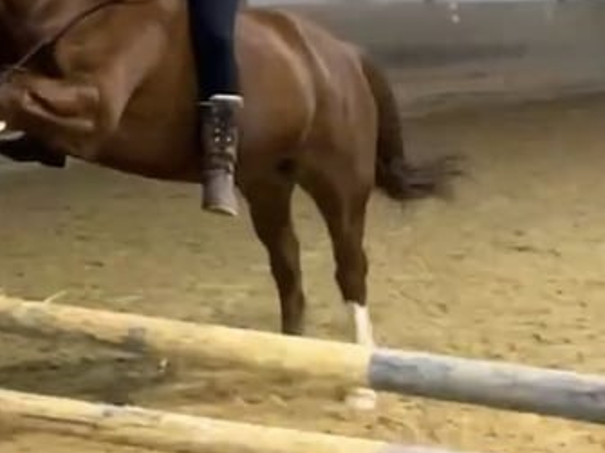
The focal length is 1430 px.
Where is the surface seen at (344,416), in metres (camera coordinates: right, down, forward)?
(0.09, 0.44, 3.38)

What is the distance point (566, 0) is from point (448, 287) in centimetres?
1105

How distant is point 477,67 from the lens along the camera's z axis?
1314 centimetres

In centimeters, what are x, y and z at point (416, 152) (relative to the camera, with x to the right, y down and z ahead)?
(68, -45, 869)

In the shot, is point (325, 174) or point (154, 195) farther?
point (154, 195)

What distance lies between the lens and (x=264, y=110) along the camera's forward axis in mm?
3290

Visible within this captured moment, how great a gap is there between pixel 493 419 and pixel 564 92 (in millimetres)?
11292

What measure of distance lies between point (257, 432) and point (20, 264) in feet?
11.1

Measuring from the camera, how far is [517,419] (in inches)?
130

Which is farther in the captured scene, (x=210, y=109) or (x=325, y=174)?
(x=325, y=174)

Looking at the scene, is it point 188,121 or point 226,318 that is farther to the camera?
point 226,318

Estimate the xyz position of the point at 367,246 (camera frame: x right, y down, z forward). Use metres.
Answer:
(0.27, 0.08, 5.96)

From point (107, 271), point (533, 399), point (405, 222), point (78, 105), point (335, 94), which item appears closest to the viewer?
point (533, 399)

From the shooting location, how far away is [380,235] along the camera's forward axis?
626cm

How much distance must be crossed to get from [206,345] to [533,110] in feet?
33.5

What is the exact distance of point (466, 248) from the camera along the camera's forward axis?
19.1 ft

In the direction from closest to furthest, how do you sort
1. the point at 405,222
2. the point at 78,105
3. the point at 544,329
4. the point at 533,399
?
the point at 533,399 < the point at 78,105 < the point at 544,329 < the point at 405,222

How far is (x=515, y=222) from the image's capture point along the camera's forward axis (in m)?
6.41

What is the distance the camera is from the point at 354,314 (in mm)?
3761

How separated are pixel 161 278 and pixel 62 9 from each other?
2.39 meters

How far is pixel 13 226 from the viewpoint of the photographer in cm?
643

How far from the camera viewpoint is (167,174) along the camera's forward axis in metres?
3.15

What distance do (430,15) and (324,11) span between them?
176 centimetres
